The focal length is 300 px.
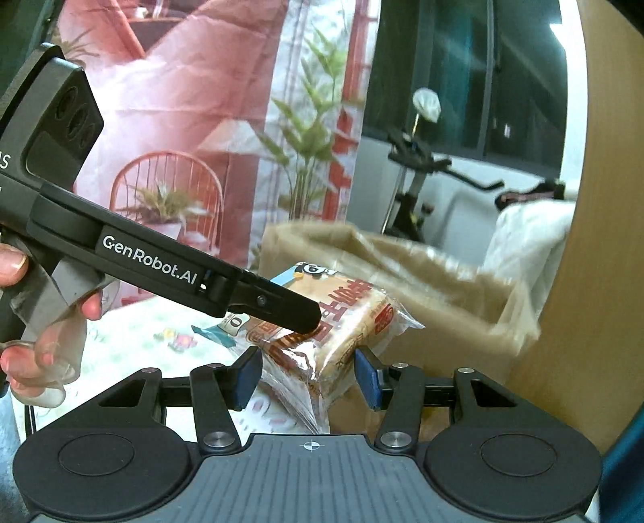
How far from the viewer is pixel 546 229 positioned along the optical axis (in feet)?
1.915

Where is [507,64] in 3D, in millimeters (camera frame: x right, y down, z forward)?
(1041, -1151, 1036)

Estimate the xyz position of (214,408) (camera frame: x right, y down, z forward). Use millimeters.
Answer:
(-25, 33, 69)

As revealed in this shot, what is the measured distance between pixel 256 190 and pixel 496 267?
2.732 feet

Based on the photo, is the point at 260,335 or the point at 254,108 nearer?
the point at 260,335

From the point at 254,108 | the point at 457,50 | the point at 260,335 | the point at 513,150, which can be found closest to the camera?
the point at 260,335

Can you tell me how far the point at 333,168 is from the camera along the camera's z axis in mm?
1137

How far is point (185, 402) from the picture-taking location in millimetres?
83

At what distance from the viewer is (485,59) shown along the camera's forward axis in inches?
45.62

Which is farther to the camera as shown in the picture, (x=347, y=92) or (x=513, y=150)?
(x=513, y=150)

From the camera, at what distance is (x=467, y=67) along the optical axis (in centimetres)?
130.6

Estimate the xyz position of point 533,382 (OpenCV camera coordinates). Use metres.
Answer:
(0.486, 0.226, 0.501)

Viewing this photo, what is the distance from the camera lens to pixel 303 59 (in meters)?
0.885

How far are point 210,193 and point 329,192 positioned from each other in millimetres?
473

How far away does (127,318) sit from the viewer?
1.677ft

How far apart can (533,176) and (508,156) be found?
0.318 meters

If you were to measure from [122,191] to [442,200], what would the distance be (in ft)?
4.887

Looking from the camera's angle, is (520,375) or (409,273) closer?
(409,273)

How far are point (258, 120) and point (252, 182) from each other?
22.6 centimetres

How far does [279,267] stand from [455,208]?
4.476 feet

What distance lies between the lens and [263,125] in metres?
0.948

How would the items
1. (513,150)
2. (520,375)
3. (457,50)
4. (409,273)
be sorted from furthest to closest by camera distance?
(457,50) > (513,150) > (520,375) > (409,273)

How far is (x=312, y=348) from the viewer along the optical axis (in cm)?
14.2
